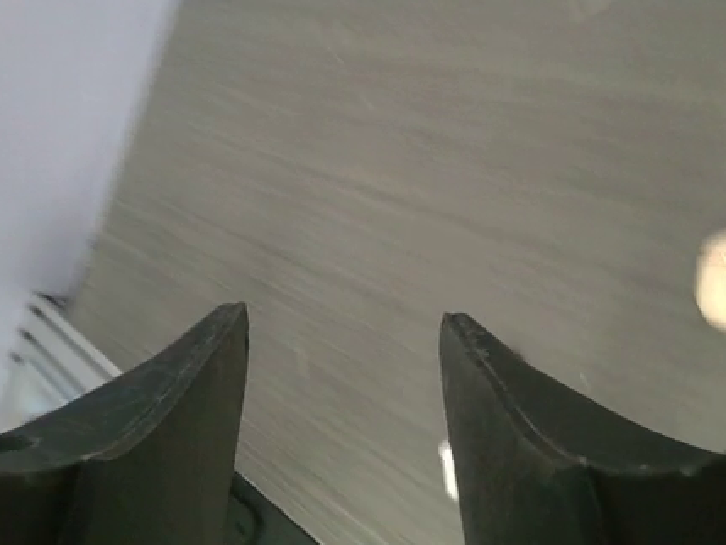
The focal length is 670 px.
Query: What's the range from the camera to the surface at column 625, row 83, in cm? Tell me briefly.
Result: The camera is separated from the surface at column 625, row 83 by 35.5 cm.
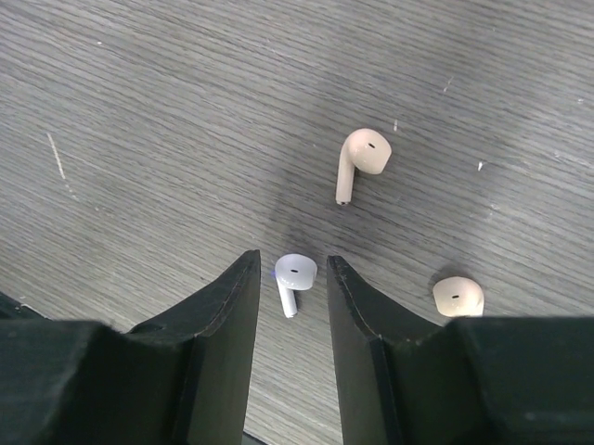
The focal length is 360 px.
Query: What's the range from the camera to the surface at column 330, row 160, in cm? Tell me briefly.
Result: The camera is separated from the surface at column 330, row 160 by 14.8 cm.
